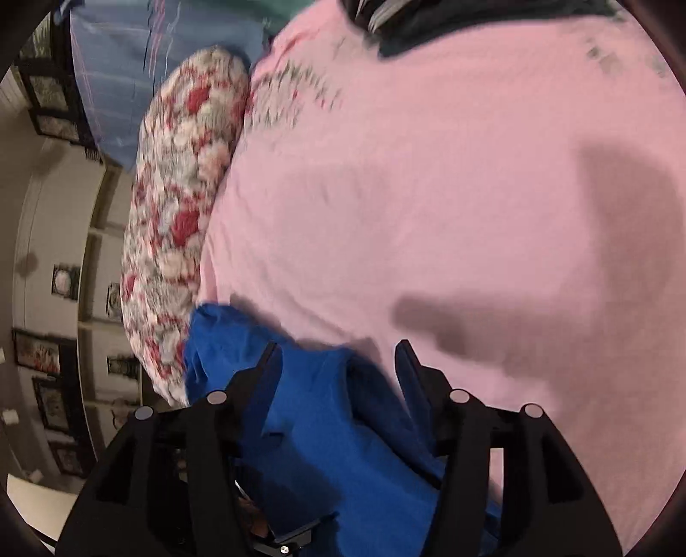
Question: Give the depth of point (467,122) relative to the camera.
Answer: around 5.3 inches

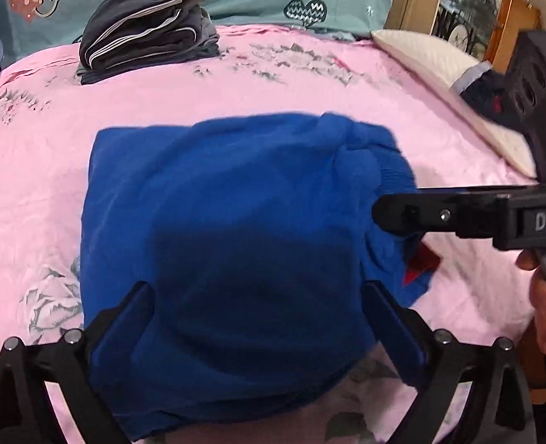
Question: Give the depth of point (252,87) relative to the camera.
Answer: around 12.9 inches

